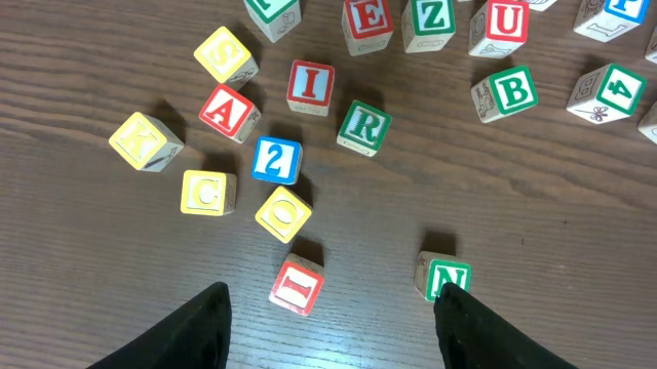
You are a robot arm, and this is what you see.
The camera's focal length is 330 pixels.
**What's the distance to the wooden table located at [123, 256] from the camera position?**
26 centimeters

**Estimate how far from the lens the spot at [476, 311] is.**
8 centimeters

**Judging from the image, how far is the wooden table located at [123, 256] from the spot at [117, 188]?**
5 centimeters

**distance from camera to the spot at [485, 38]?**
24 centimeters

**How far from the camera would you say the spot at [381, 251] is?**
26 centimeters

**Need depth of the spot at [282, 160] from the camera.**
23 centimeters

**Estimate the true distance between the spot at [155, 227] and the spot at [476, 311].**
25 centimeters

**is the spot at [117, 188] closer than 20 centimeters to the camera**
no

